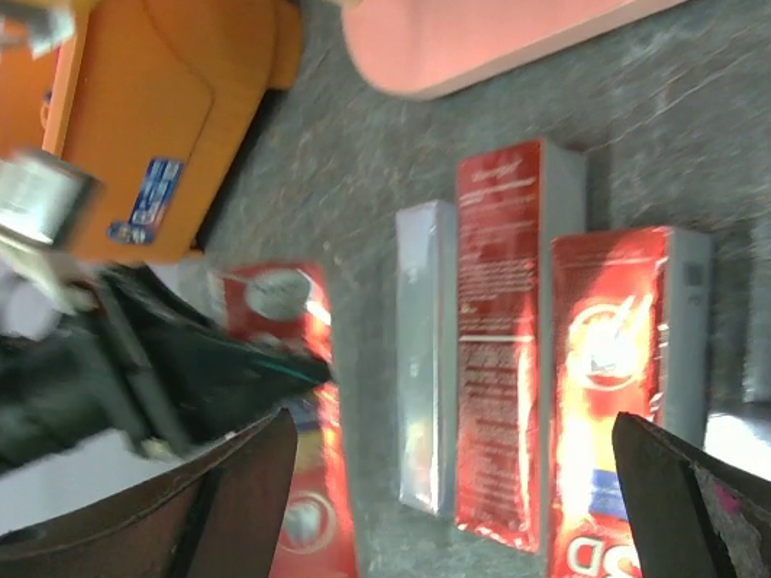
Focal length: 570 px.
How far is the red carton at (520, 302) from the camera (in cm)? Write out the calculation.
Actual size ~ 19.1 cm
Edge pixels: (518, 548), (522, 144)
Apparent size = sqrt((522 - 518)**2 + (548 - 144)**2) = 404 px
Distance = focal length * actual size / apparent size = 570 * 19.1 / 404 = 26.9 cm
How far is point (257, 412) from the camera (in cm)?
29.8
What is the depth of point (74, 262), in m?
0.266
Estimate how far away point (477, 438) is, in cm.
28.6
